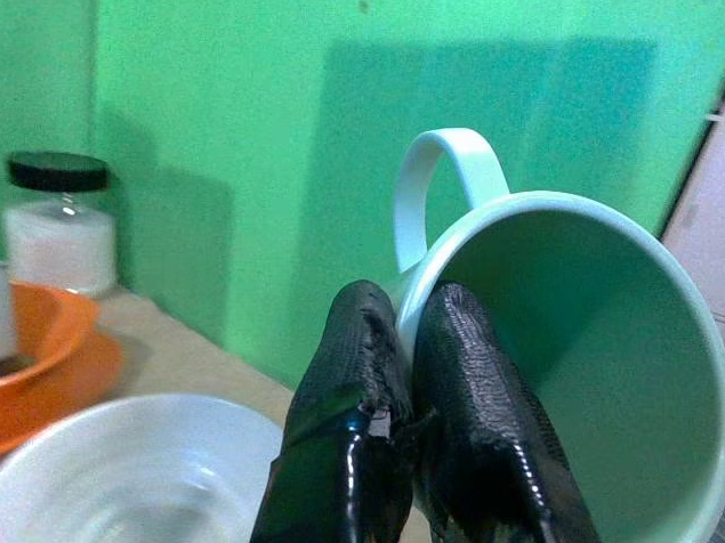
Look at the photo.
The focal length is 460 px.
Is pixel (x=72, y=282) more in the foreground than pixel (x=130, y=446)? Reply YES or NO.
NO

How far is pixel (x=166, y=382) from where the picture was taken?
Approximately 42.5 cm

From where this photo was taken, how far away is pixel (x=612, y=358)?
Approximately 11.4 cm

